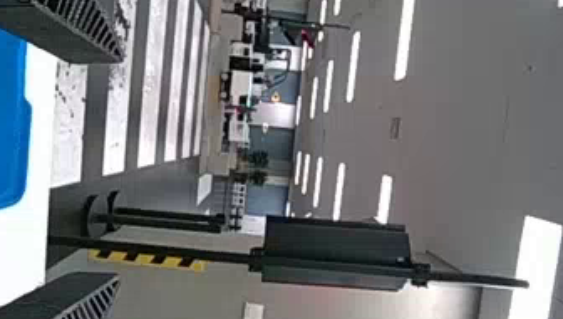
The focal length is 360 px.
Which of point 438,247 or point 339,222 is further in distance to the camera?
point 438,247

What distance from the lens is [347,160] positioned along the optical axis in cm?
647.0

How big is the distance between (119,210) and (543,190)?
271.7 cm

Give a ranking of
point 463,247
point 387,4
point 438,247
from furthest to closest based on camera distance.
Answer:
point 387,4, point 438,247, point 463,247

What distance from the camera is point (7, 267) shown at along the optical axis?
1.611ft

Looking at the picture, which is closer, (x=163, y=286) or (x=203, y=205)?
(x=163, y=286)

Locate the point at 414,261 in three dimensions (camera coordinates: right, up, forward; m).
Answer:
(1.089, -0.838, 3.041)

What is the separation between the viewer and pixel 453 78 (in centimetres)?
327.0

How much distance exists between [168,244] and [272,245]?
1.167m

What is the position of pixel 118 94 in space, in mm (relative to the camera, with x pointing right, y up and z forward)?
(-1223, 483, 2635)

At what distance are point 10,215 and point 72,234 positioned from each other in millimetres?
1924

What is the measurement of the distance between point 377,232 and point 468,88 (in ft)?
5.969

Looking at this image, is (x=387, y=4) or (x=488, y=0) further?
(x=387, y=4)

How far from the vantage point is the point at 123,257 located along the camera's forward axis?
2372 millimetres

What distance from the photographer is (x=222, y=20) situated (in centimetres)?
660.7

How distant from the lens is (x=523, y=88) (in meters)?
2.371

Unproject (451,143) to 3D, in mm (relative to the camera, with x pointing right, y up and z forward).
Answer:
(1430, 132, 3172)

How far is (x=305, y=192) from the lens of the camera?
395.51 inches

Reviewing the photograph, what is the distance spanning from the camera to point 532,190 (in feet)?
7.182

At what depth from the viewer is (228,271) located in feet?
7.951

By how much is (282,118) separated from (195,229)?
9.682 meters

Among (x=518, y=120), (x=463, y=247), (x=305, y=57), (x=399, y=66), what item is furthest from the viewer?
(x=305, y=57)

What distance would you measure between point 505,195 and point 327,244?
4.541 feet
